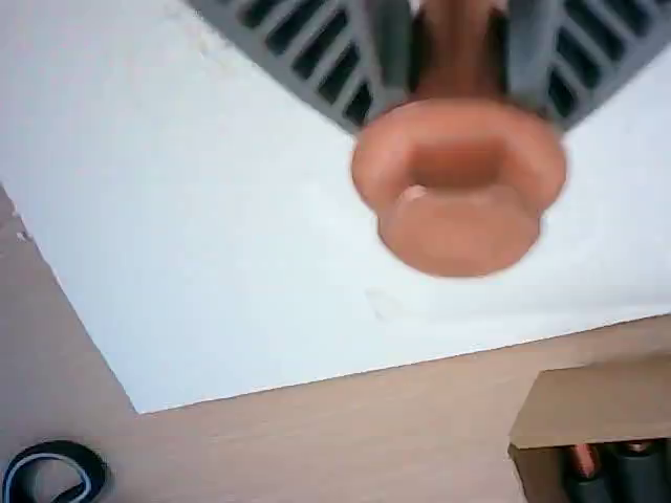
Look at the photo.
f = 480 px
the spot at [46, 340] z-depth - 24cm
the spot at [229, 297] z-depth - 28cm
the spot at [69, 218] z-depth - 27cm
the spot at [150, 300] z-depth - 27cm
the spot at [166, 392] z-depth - 25cm
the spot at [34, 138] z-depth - 27cm
